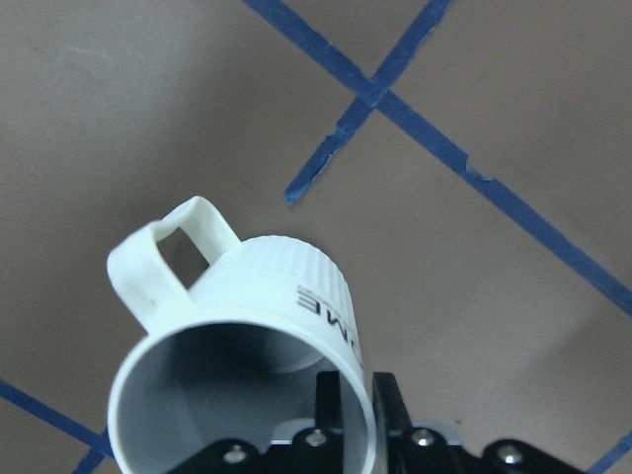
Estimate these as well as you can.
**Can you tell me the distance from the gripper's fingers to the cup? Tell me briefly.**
87 millimeters in a straight line.

